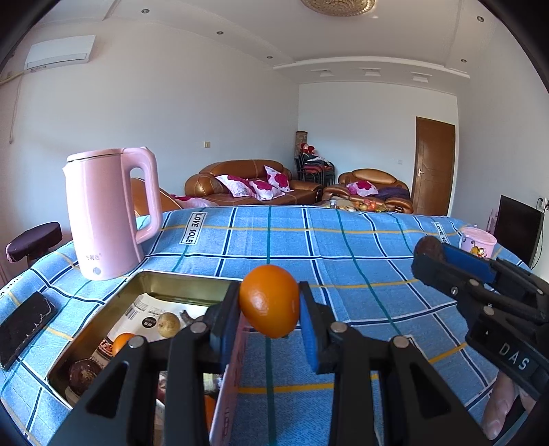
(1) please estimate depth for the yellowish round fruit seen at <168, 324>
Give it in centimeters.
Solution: Close to 18.5 centimeters.
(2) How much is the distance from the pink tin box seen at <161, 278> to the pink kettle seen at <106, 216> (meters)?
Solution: ~0.153 meters
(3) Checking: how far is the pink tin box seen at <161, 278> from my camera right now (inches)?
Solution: I'd estimate 9.4 inches.
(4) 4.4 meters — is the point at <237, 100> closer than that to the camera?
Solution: Yes
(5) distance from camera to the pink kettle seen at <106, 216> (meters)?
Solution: I'd estimate 0.264 meters.
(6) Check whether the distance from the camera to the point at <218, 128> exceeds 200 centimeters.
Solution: Yes
